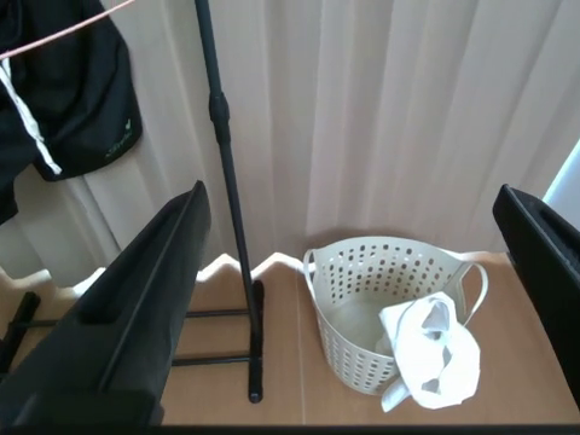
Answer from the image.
Taking 2 meters as the threshold, is pixel 112,166 beyond it from the camera? True or false?
Answer:
false
Hey, which is nearer the camera, pixel 444,109 or pixel 509,306? Tell me briefly.
Answer:
Weighing pixel 444,109 against pixel 509,306 for camera distance, the nearer is pixel 444,109.
pixel 518,85 further from lens than pixel 336,190
True or false?
Answer:
false
For pixel 343,48 and pixel 282,291, which is farther from the camera? Tell me briefly.
Answer:
Of the two, pixel 343,48 and pixel 282,291, the farther is pixel 282,291.
How far does pixel 343,48 sit from pixel 518,85? No need to be exact. Tell me briefly.
Answer:
Straight-line distance, pixel 518,85 to pixel 343,48: 0.49 meters.
